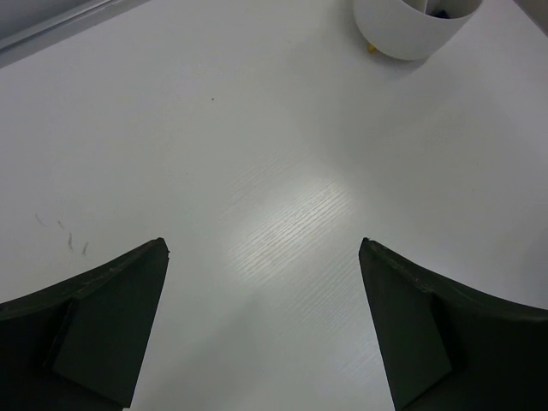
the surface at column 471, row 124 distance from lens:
18.6 inches
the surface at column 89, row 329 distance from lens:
3.5 inches
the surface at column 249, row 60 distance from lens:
17.1 inches
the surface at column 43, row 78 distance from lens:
15.0 inches
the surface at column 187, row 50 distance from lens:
16.6 inches
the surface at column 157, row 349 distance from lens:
13.2 inches
